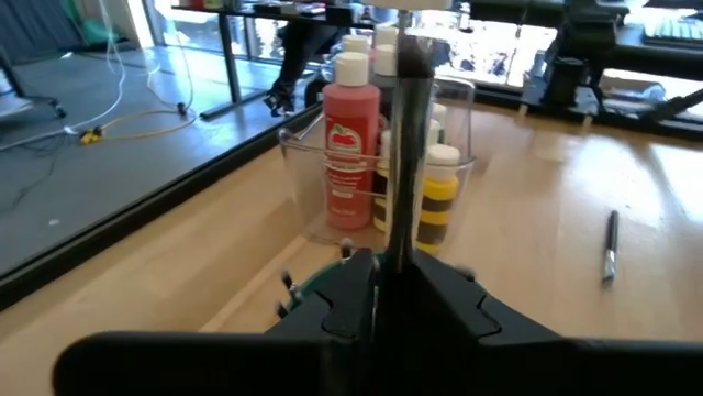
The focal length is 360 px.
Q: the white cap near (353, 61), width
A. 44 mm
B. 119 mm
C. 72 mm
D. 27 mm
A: D.
